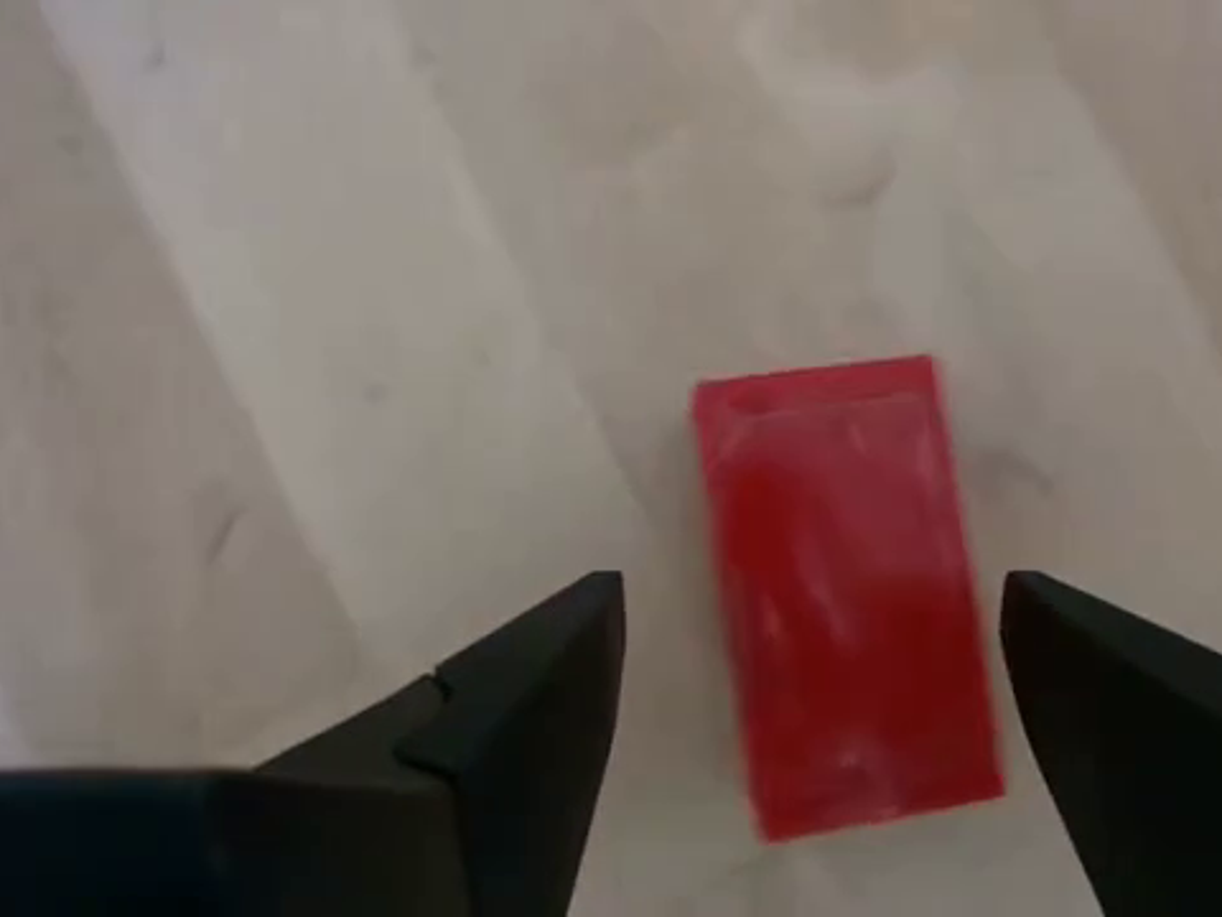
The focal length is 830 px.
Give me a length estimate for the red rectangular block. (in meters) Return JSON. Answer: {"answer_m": 0.061}
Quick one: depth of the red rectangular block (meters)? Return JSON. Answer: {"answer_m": 0.110}
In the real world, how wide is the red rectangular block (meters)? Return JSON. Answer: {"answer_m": 0.034}
